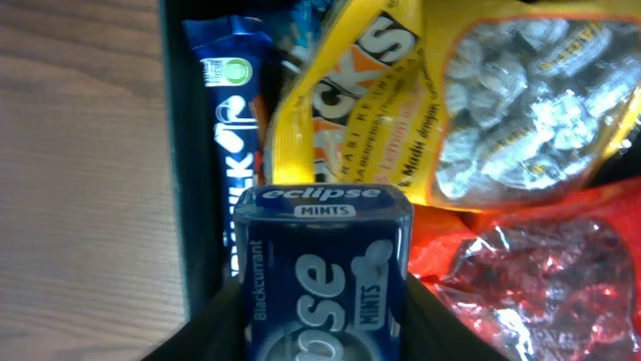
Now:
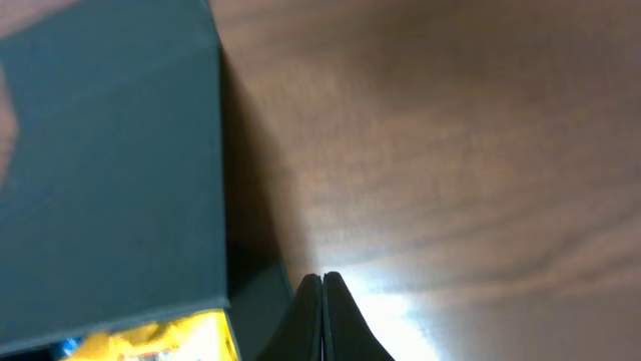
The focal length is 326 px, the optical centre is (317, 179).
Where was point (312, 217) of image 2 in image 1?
out of view
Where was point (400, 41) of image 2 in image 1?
out of view
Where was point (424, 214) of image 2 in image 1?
out of view
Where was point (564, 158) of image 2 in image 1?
out of view
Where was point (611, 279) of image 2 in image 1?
out of view
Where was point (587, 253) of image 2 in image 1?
out of view
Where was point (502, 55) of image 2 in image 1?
out of view
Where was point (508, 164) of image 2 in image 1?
out of view
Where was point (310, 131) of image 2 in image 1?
out of view
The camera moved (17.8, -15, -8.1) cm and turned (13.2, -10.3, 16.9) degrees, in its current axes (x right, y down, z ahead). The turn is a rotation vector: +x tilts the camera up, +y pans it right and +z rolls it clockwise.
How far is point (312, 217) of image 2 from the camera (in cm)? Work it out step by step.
In image 1: out of view, so can't triangulate
Depth by eye ≈ 23.0 cm
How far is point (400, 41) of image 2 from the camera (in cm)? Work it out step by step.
In image 1: out of view, so can't triangulate
Depth by eye ≈ 21.0 cm
